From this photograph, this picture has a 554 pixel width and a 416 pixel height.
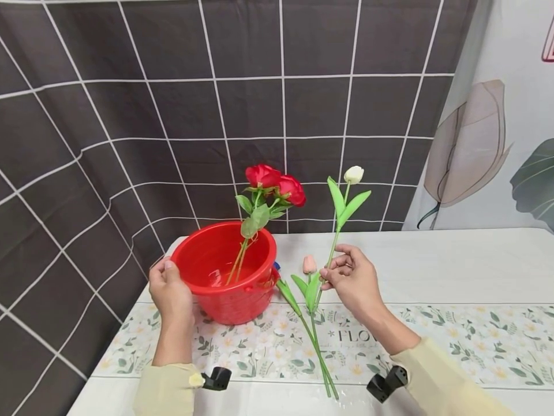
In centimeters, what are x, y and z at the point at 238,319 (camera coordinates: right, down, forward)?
(-7.5, 24.5, 53.7)

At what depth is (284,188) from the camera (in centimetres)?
57.6

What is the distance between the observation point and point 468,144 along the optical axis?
0.544m

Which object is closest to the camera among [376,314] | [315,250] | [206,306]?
[376,314]

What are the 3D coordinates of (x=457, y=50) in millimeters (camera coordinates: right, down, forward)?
(304, -296, 447)

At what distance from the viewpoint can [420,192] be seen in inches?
24.91

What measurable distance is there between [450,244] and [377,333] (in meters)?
0.428

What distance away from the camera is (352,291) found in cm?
37.6

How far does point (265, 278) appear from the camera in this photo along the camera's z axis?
50.8cm

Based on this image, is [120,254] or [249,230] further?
[120,254]

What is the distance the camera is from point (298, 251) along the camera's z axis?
2.292 ft

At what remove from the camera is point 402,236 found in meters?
0.691

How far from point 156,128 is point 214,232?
0.266 metres

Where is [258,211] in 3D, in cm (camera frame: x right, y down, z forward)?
(-3.5, 0.7, 53.8)

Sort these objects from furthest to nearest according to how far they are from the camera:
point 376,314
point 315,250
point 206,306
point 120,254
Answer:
point 315,250, point 120,254, point 206,306, point 376,314

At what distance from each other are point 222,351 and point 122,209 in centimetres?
40.6

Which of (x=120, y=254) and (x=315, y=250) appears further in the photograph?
(x=315, y=250)

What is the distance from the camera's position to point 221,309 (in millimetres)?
525

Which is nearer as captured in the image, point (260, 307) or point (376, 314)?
point (376, 314)

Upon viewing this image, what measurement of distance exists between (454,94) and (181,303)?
0.657 m

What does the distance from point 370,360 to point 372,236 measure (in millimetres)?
336

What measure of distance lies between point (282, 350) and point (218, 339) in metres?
0.124

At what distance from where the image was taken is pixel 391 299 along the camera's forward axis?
1.823ft
